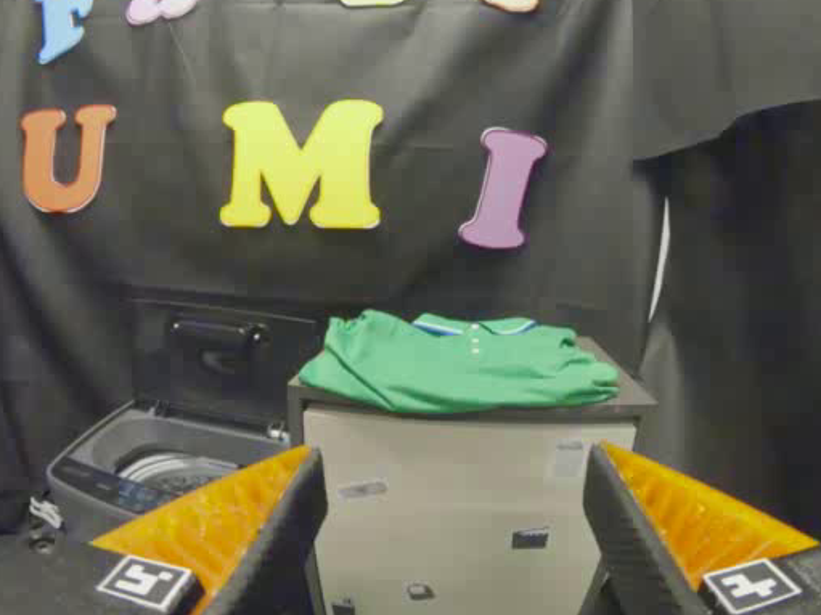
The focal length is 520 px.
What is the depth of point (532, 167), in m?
1.091
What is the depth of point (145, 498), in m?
0.526
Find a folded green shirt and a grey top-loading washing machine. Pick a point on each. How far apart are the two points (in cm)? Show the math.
Folded green shirt: pixel (455, 363), depth: about 57.6 cm
Grey top-loading washing machine: pixel (158, 466), depth: about 66.6 cm
Offset across the image: about 55.9 cm
Depth offset = 66.6 - 57.6 = 9.0 cm
Distance = sqrt(offset across the image^2 + depth offset^2) = sqrt(55.9^2 + 9.0^2) = 56.6 cm
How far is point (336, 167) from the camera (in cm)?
105.9
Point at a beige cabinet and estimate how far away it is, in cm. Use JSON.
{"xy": [453, 567], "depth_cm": 51.1}
